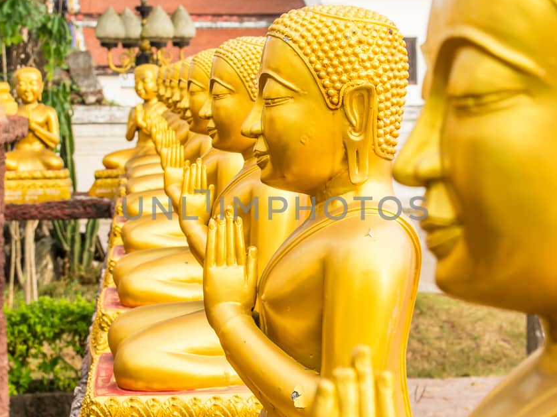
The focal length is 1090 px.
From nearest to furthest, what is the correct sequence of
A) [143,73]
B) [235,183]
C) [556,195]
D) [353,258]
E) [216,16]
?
[556,195] → [353,258] → [235,183] → [143,73] → [216,16]

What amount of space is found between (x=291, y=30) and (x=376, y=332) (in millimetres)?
680

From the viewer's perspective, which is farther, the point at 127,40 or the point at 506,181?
the point at 127,40

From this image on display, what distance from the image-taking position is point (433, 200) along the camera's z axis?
1192mm

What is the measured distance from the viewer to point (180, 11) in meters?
10.1

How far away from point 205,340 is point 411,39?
10824mm

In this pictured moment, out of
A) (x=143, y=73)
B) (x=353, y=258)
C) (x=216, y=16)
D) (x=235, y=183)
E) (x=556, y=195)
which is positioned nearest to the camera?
(x=556, y=195)

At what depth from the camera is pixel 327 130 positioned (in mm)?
2258

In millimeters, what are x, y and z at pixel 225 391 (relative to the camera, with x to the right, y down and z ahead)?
(-159, 550, 3286)

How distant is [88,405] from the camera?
3.25 metres

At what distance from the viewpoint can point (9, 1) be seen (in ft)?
30.5

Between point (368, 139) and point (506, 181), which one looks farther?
point (368, 139)

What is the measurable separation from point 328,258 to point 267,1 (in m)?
13.5

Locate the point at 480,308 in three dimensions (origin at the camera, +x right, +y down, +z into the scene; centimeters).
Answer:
(175, 87, 947)

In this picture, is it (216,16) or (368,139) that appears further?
(216,16)

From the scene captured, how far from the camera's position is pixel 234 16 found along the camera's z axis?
1504 cm

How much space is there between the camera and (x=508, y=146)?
1126 millimetres

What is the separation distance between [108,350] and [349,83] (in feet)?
7.28

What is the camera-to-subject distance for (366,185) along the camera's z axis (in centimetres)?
230

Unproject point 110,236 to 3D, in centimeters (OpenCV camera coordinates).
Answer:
(-105, 17, 681)

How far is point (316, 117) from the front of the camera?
2.26m

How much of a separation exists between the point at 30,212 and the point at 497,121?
7.59 meters

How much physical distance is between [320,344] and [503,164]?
3.55 feet
